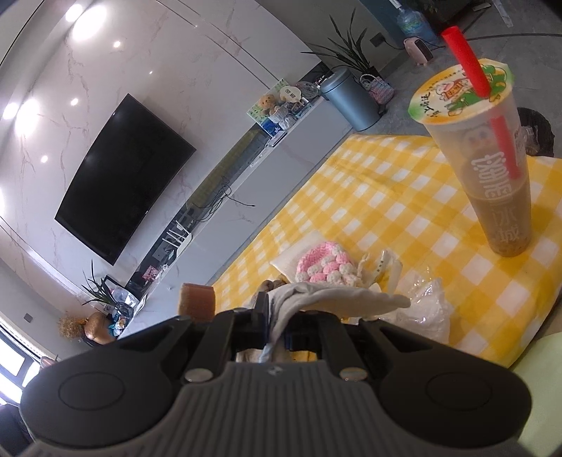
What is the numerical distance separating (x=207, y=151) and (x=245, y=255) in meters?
1.334

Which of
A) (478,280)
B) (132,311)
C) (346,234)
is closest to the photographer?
(478,280)

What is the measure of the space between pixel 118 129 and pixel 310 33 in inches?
60.93

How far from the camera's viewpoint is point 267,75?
1603 millimetres

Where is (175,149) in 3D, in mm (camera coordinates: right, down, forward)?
(-680, -579, 1585)

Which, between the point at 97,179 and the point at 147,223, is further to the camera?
the point at 147,223

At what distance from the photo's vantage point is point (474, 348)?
0.162 metres

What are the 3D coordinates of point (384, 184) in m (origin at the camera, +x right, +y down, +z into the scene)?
(0.173, -0.085, 0.397)

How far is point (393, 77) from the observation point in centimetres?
166.7

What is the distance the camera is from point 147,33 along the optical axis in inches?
49.86

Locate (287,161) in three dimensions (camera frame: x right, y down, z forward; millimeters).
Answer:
(59, -485, 1640)

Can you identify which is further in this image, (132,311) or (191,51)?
(132,311)

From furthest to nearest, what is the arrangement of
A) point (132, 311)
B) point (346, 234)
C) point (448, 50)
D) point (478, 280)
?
point (132, 311) > point (448, 50) > point (346, 234) > point (478, 280)

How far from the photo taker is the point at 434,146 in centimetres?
35.1

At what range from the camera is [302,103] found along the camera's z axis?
1625 mm

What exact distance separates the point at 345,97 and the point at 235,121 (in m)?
0.765

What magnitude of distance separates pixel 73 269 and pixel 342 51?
2.849m

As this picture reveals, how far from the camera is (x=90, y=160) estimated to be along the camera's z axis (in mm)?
1439

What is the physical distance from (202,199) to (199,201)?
3.2 cm

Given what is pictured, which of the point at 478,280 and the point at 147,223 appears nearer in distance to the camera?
the point at 478,280

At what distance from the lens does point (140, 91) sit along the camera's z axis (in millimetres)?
1437

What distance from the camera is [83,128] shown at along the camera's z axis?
141.6 centimetres

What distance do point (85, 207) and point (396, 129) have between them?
210.8 centimetres
